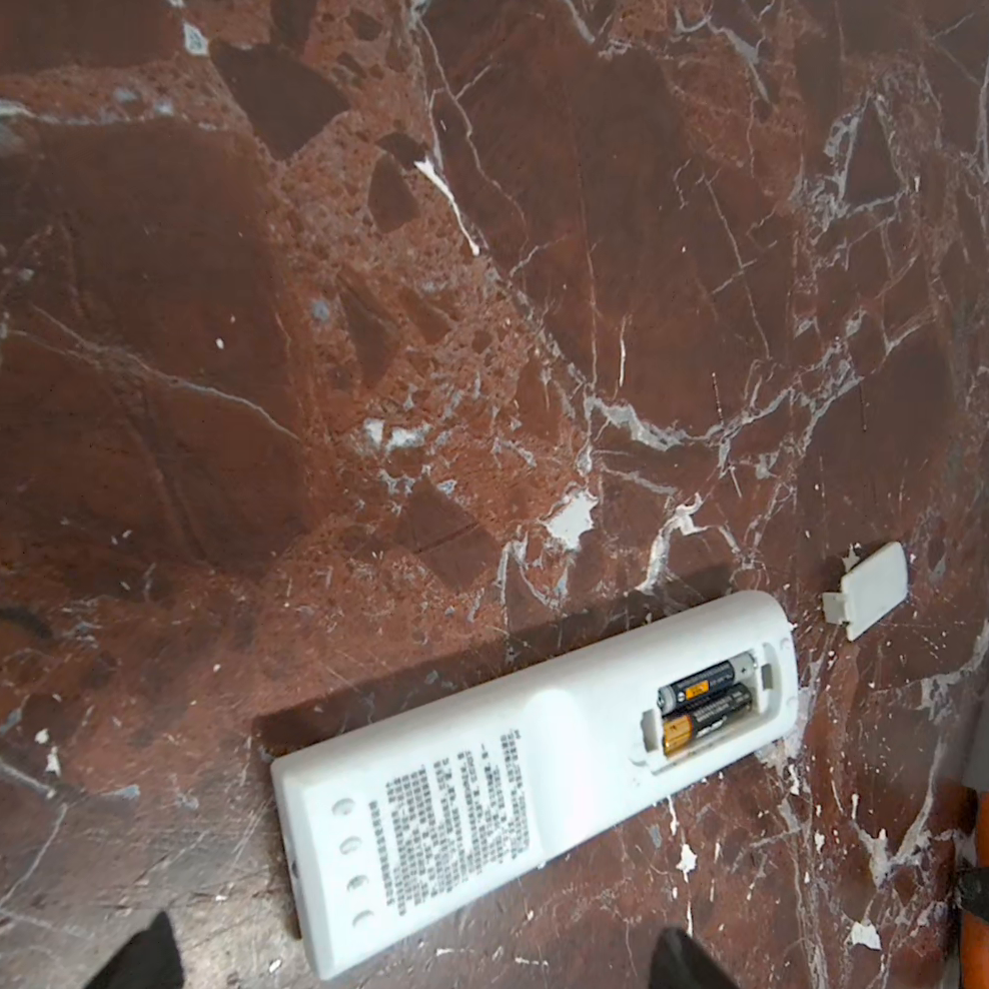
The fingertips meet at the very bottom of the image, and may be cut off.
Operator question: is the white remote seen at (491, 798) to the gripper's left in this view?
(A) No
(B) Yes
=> (A) No
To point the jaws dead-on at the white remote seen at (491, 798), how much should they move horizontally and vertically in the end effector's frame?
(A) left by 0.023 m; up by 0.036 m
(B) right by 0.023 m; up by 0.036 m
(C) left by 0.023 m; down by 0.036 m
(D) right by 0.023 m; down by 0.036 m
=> (D) right by 0.023 m; down by 0.036 m
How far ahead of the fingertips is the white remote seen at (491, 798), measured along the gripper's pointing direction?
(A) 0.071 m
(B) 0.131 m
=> (A) 0.071 m
